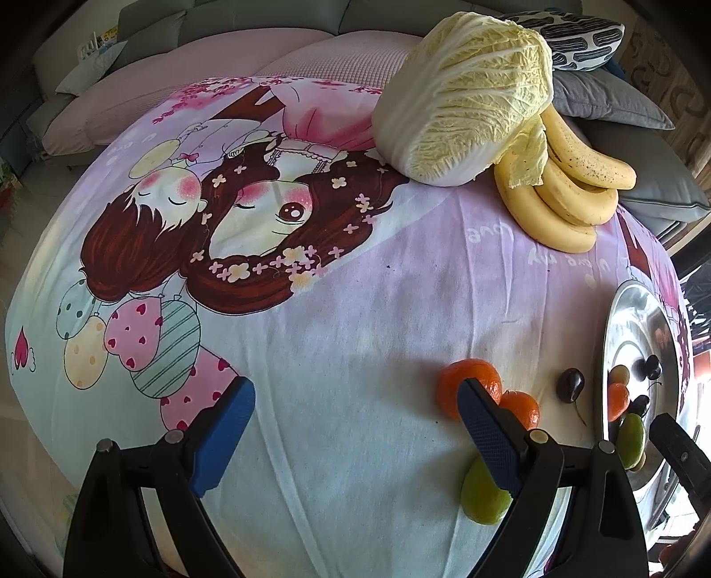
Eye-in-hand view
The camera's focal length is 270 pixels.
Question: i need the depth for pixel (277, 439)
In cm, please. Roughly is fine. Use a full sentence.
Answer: In camera coordinates, pixel (277, 439) has a depth of 15 centimetres.

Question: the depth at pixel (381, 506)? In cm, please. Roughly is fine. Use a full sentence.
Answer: In camera coordinates, pixel (381, 506) has a depth of 13 centimetres.

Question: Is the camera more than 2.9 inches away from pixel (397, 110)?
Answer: Yes

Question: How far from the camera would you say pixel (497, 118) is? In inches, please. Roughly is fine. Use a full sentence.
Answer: Pixel (497, 118) lies at roughly 5 inches from the camera.

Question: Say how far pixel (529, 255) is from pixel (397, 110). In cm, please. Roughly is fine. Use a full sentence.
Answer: distance from pixel (529, 255) to pixel (397, 110) is roughly 17 centimetres

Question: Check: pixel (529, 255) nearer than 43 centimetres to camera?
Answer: Yes

